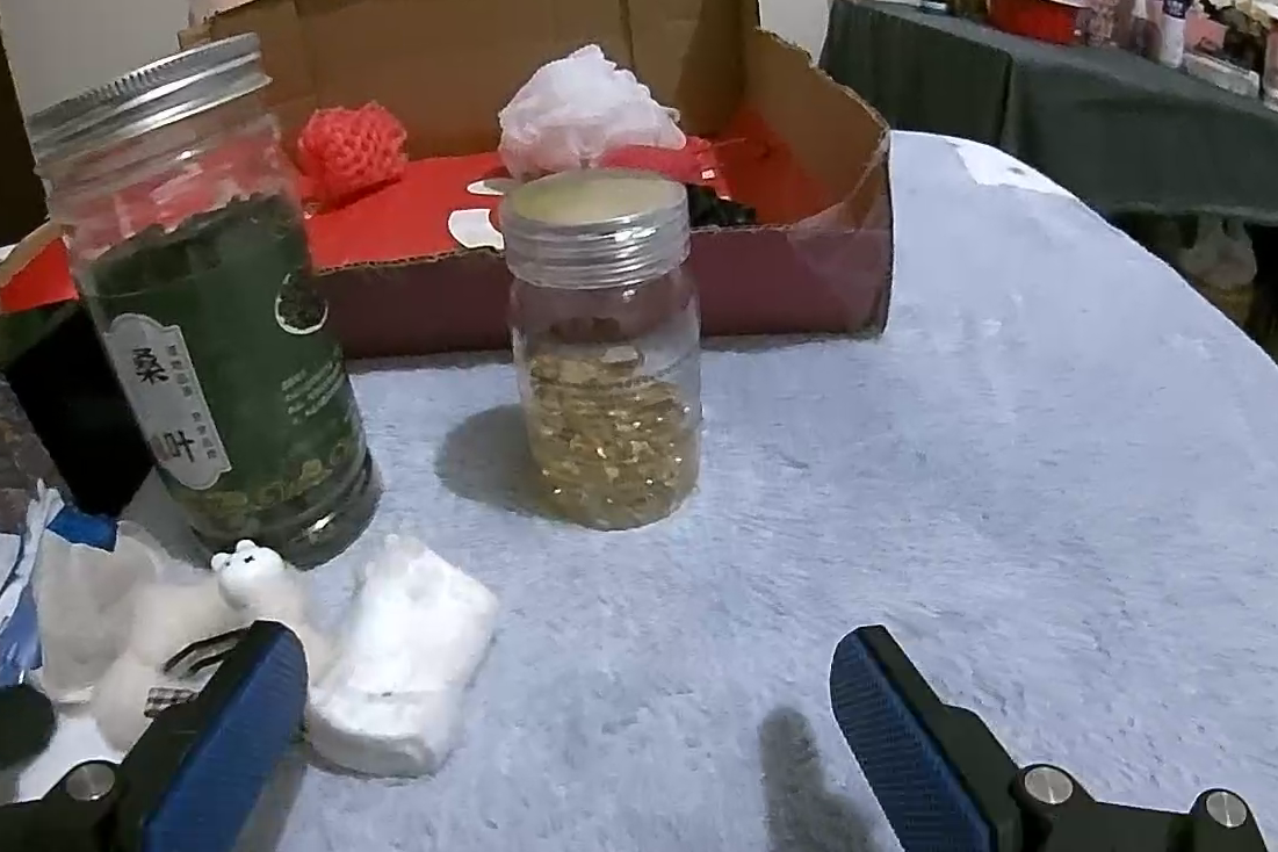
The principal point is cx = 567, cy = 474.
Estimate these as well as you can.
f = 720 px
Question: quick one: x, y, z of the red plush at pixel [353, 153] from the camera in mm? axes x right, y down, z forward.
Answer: (-118, -159, 368)

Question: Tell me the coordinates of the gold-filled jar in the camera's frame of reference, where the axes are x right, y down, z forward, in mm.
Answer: (8, -27, 143)

